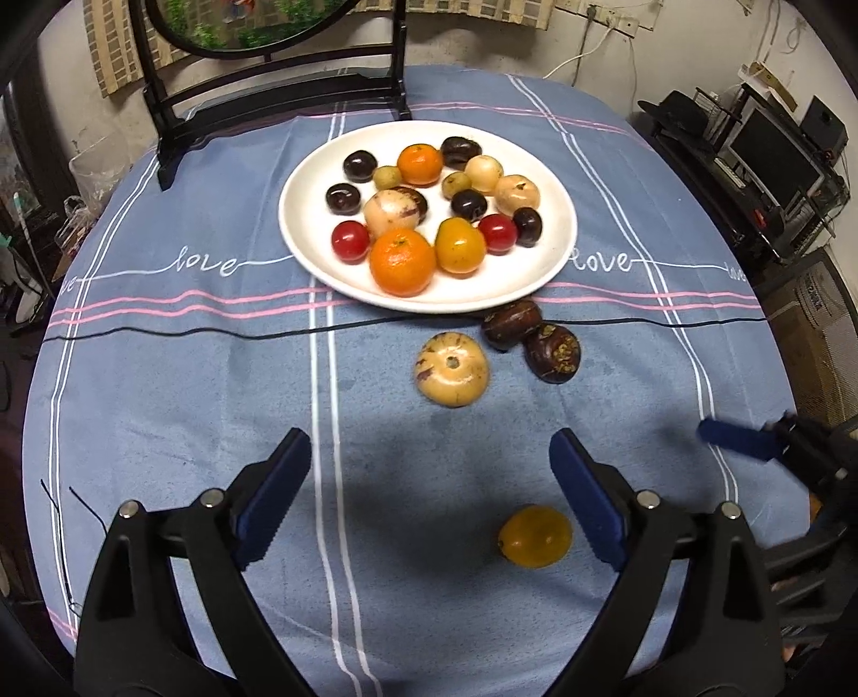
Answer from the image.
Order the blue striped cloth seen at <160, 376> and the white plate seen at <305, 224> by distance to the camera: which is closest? The nearer one is the blue striped cloth.
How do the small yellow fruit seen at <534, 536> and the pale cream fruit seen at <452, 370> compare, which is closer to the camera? The small yellow fruit is closer to the camera.
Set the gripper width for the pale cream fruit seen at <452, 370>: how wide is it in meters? I'd estimate 0.045 metres.
